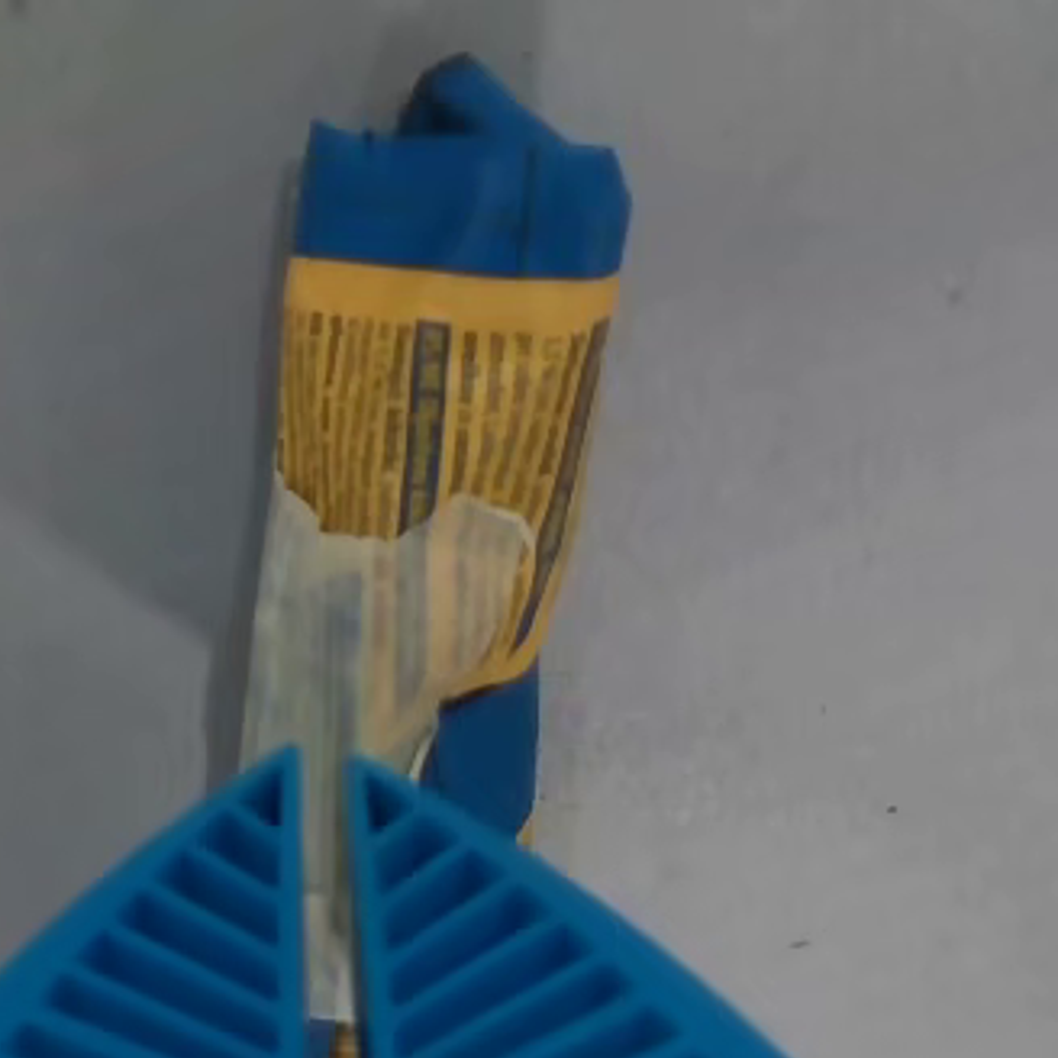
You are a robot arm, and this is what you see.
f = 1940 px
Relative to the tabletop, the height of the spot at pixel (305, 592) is 1 in.
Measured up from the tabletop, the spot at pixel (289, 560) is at 1 in.
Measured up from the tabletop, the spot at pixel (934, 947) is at 0 in.
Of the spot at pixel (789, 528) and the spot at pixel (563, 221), the spot at pixel (789, 528) is lower.
